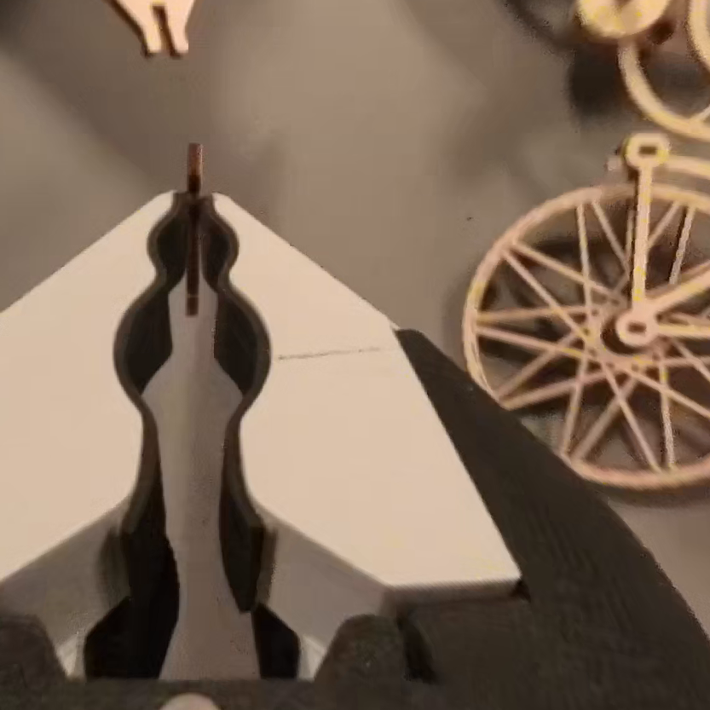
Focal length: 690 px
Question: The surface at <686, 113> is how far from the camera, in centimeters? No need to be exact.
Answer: 18 centimeters

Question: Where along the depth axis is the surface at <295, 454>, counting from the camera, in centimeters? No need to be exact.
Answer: 8 centimeters

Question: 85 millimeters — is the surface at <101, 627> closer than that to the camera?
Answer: nope

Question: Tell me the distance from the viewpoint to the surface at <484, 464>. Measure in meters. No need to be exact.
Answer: 0.08 meters

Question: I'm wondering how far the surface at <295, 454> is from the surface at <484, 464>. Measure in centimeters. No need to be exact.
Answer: 2 centimeters

